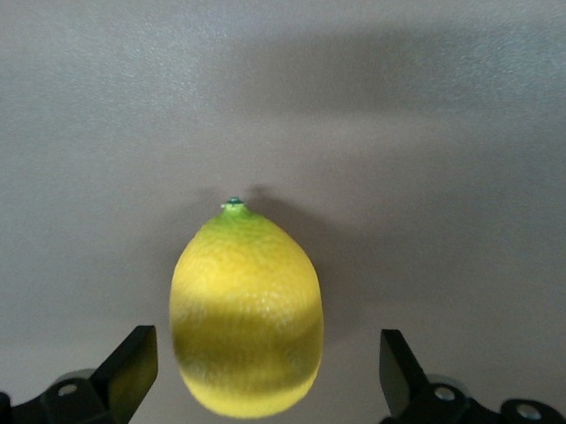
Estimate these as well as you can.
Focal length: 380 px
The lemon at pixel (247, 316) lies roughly 1.5 inches from the fingertips.
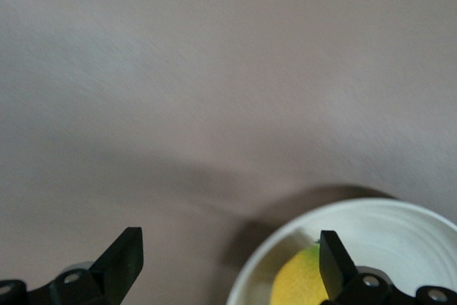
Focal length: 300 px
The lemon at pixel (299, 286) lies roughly 1.9 inches from the fingertips.
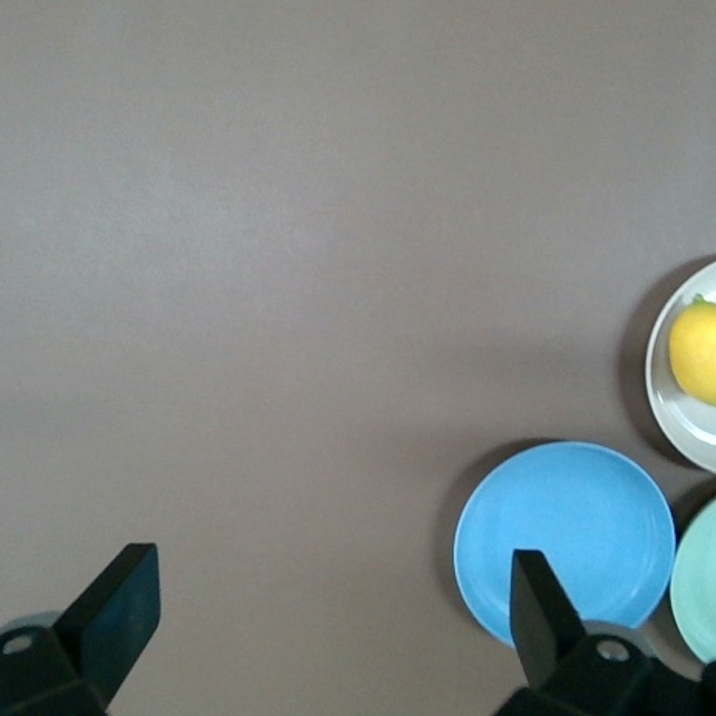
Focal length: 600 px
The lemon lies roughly 16.6 inches from the fingertips.
